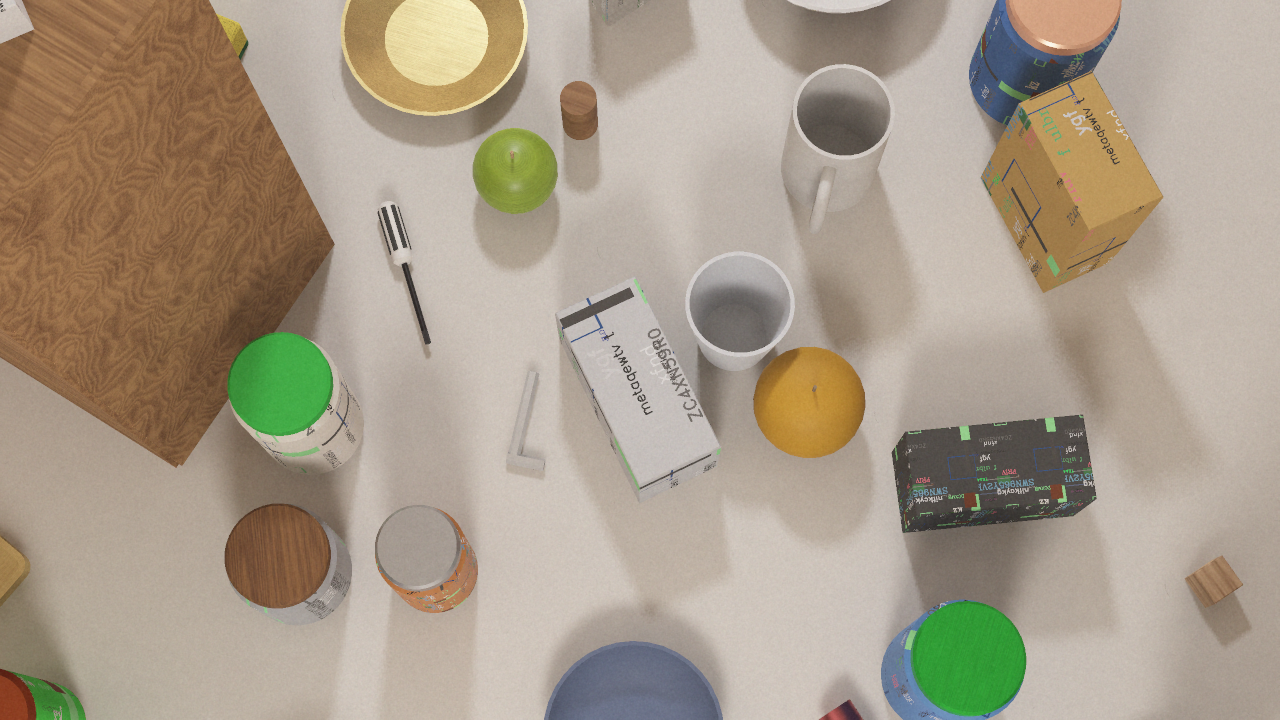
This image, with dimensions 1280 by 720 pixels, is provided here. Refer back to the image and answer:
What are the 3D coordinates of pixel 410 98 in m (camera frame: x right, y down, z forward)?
(-0.177, -0.202, 1.426)

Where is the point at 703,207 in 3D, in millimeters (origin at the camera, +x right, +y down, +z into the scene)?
(49, -117, 1419)

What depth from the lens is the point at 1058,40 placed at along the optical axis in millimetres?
1292

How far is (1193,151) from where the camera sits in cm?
143.1

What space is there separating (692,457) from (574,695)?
19.0cm

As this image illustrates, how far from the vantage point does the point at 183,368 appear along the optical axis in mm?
1263

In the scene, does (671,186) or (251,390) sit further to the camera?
(671,186)

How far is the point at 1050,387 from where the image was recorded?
1384 mm

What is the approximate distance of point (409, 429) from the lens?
137.6 cm

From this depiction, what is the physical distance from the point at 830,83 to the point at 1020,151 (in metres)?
0.146

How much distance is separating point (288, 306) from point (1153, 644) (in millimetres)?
684

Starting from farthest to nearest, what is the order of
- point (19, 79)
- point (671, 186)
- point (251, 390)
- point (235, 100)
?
1. point (671, 186)
2. point (251, 390)
3. point (235, 100)
4. point (19, 79)

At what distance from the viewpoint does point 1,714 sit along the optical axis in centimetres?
120.4

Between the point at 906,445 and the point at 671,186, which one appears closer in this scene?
the point at 906,445

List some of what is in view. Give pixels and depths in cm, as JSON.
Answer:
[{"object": "hex key", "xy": [522, 427], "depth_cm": 136.8}, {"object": "jar", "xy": [295, 403], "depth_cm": 123.5}]

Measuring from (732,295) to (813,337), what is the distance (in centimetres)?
7.0

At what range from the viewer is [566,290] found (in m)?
1.403

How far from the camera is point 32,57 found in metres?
0.937
